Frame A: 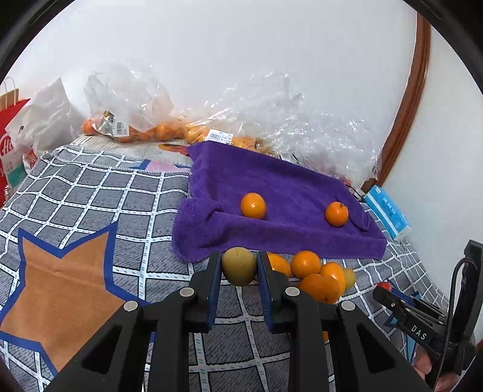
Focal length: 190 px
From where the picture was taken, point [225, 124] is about thirty-seven centimetres away.
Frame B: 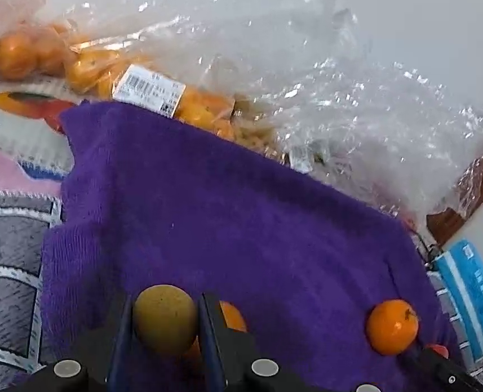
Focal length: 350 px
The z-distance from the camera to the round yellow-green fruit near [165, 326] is ten centimetres.
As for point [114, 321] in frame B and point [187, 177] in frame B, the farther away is point [187, 177] in frame B.
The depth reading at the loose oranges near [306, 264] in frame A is eighteen centimetres.
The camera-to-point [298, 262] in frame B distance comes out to twenty-six centimetres.
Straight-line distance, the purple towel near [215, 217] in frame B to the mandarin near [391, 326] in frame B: fifteen centimetres.
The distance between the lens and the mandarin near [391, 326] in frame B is twenty-two centimetres.
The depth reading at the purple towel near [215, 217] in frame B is twenty-four centimetres.
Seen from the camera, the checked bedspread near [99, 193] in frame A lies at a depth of eighteen centimetres.
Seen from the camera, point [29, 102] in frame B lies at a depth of twenty-two centimetres.
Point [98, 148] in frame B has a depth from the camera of seventeen centimetres.
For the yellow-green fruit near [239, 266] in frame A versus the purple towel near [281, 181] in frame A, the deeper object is the purple towel.
